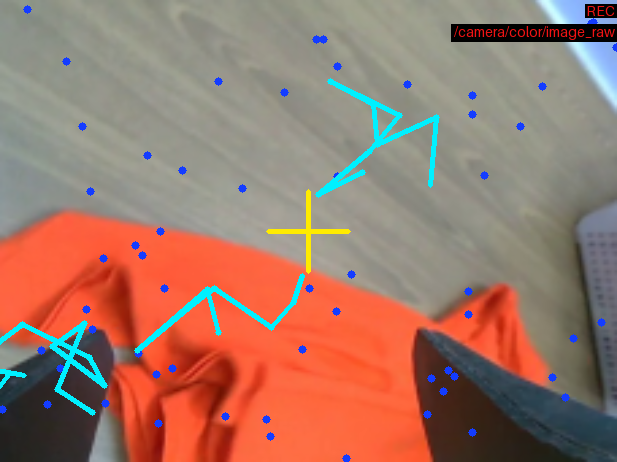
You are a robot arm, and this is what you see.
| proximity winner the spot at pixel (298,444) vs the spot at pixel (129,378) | The spot at pixel (129,378). |
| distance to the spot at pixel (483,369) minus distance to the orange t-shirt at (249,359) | -8.5 in. |
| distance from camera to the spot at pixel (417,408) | 16.6 in. |
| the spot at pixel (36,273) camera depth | 11.1 in. |
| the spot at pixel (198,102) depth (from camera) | 14.2 in. |
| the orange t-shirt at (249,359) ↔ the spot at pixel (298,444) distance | 2.8 in. |
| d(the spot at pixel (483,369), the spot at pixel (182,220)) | 10.4 in. |
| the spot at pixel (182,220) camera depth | 13.6 in. |
